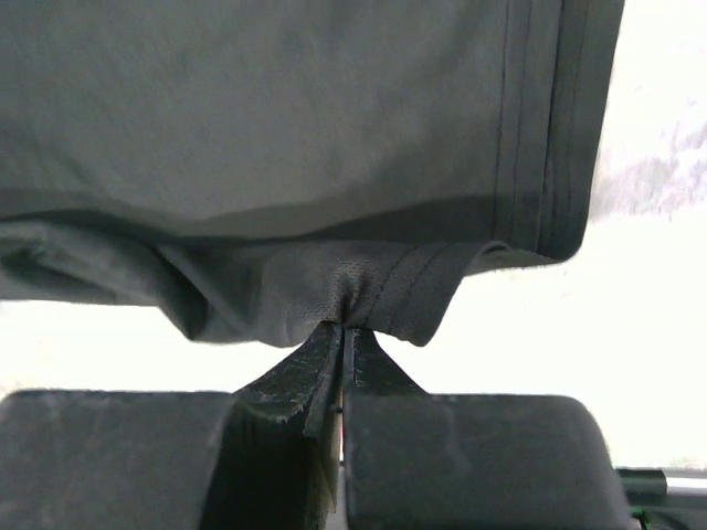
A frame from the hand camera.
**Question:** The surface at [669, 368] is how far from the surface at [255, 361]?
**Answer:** about 8.6 in

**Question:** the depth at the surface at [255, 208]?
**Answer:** about 8.2 in

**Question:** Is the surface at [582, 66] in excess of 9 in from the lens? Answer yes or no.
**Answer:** no

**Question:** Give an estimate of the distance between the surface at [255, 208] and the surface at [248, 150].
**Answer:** about 1.1 in

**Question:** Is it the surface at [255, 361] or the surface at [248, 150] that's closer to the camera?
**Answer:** the surface at [248, 150]

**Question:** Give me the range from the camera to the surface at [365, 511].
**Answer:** about 1.1 in

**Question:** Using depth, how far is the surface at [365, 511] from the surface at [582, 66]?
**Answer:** about 6.8 in

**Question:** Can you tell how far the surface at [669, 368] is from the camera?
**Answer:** about 8.1 in

